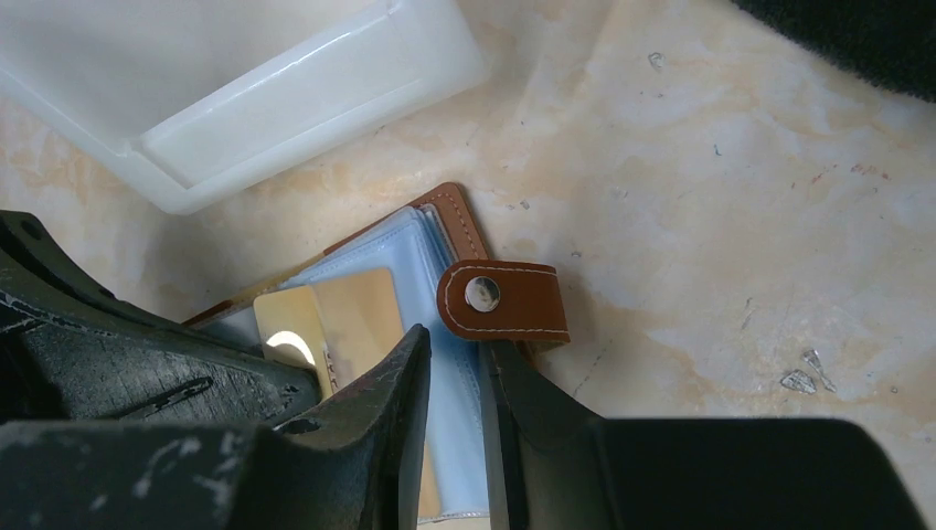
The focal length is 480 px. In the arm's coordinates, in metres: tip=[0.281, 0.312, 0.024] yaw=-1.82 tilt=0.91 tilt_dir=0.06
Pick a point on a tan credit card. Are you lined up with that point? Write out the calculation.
Tan credit card: at (336, 315)
Going straight down, the gripper lands at: (455, 333)
Gap right in the image ≈ -0.046 m
Gap up in the image ≈ 0.004 m
Image right, in the arm's axes = (cos(yaw), sin(yaw)) = (cos(-1.82), sin(-1.82)) = (-0.247, -0.969)
Image up, in the arm's axes = (-sin(yaw), cos(yaw)) = (0.969, -0.247)
Move = gap right × image right + gap up × image up = -0.046 × (-0.247, -0.969) + 0.004 × (0.969, -0.247) = (0.015, 0.044) m
Goal = tip + move = (0.281, 0.312) + (0.015, 0.044) = (0.296, 0.356) m
Distance to move = √(0.015² + 0.044²) = 0.046 m
Lined up (within 0.02 m)? 0.046 ≥ 0.02, so no
